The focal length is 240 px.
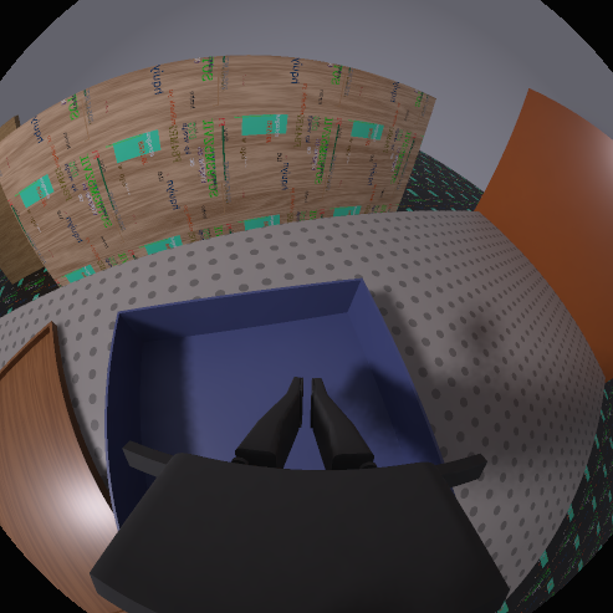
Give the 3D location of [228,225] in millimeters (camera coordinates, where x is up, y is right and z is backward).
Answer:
(202, -197, -550)

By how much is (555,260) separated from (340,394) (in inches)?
21.52

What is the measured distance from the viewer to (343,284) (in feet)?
0.58

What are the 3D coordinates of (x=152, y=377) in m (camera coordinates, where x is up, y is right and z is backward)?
(-0.055, -0.120, -0.152)

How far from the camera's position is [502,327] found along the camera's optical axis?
228 millimetres

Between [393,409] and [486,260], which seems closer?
[393,409]

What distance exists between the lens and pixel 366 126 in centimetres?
45.6

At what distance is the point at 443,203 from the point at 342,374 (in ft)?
8.61

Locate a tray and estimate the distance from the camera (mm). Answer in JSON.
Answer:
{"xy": [244, 368], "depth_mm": 169}

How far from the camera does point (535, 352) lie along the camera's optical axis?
210 millimetres

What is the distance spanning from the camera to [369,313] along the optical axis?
17.1 cm

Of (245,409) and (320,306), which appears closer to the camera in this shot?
(245,409)

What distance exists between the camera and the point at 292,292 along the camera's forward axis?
16.8 centimetres

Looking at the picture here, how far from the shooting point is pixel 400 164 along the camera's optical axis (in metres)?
0.59

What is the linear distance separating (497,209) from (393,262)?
0.41m

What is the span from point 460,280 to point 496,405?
169 millimetres

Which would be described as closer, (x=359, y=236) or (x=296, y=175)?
(x=359, y=236)

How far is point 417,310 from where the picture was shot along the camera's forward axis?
0.744 ft
